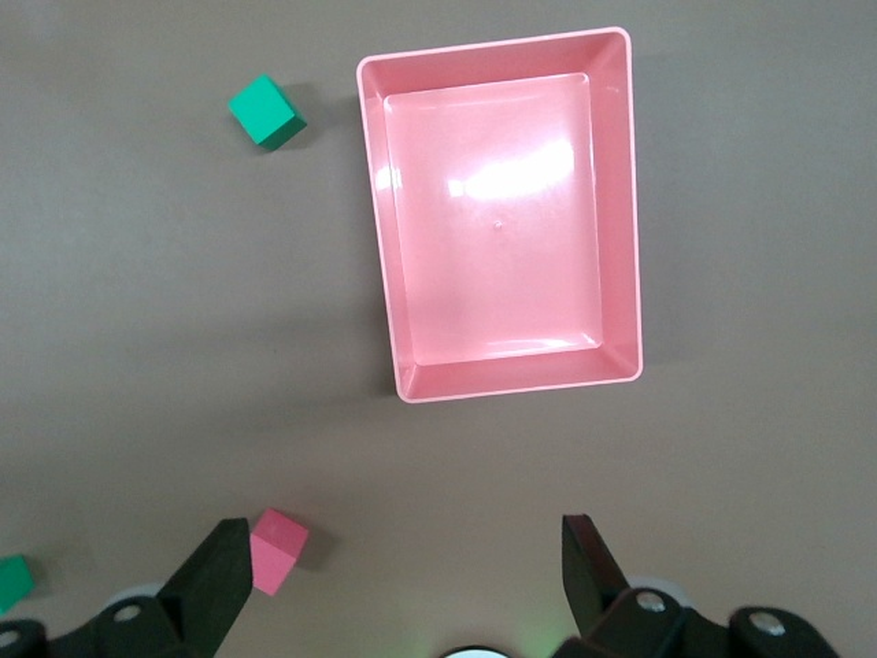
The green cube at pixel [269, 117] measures 2.1in across.
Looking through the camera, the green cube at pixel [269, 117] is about 20.4in away.
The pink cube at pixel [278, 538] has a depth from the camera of 24.6in.
